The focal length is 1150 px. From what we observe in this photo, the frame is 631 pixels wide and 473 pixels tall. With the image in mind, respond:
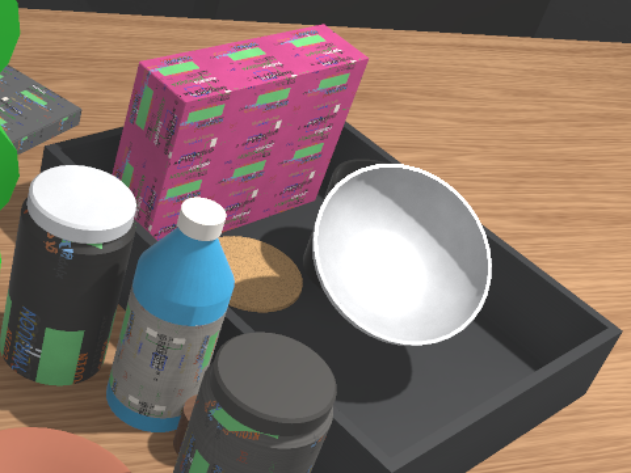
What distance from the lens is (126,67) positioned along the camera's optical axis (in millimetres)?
1226

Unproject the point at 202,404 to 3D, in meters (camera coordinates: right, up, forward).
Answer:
(-0.067, -0.100, 0.681)

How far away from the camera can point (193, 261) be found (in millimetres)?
750

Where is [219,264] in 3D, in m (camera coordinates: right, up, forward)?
(-0.064, -0.018, 0.763)

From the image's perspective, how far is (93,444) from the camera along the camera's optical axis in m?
0.773

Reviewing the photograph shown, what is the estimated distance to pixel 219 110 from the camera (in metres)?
0.915

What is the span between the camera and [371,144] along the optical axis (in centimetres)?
108.8

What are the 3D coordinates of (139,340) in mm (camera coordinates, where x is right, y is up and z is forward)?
(-120, -71, 779)

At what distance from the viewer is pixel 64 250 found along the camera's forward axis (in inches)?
29.54

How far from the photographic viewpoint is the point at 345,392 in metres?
0.911

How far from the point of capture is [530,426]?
0.937 m

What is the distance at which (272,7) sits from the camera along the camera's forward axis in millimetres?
2195
